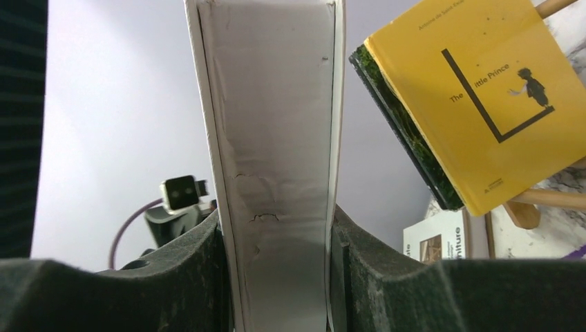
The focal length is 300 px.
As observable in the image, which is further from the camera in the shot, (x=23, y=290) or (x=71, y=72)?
(x=71, y=72)

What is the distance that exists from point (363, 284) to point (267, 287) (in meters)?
0.059

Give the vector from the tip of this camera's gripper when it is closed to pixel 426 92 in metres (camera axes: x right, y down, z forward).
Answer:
(0.130, -0.091, 0.135)

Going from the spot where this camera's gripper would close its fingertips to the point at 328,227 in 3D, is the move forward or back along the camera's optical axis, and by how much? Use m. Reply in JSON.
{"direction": "back", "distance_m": 0.040}

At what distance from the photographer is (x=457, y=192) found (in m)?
0.311

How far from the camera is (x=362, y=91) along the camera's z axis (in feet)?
2.198

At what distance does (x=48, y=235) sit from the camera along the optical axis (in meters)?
0.756

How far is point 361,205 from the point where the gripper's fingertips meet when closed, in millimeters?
599

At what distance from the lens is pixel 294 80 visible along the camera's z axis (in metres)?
0.089

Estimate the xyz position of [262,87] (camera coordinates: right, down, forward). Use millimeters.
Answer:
(-10, -24, 89)

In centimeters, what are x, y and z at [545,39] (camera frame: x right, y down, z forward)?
(24.0, -12.2, 28.4)

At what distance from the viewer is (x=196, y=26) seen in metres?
0.080

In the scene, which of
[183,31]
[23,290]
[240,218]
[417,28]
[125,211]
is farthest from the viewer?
[125,211]

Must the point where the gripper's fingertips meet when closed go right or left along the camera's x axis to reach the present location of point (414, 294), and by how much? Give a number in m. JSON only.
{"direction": "right", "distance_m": 0.024}

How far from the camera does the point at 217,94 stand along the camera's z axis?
88 mm

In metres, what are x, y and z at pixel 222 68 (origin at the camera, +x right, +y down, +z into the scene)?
(-0.020, -0.028, 0.085)

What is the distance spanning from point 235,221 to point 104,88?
2.439 feet

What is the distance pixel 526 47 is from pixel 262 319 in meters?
0.336

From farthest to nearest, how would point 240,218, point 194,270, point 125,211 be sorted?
1. point 125,211
2. point 240,218
3. point 194,270

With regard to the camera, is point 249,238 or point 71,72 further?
point 71,72

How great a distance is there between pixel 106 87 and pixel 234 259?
0.741m

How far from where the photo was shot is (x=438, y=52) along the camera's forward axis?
28.0 centimetres

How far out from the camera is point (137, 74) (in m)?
0.677

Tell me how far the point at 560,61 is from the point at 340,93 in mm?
318

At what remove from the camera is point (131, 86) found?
2.240ft

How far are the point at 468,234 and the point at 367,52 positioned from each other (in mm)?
325

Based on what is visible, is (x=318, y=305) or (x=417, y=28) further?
(x=417, y=28)
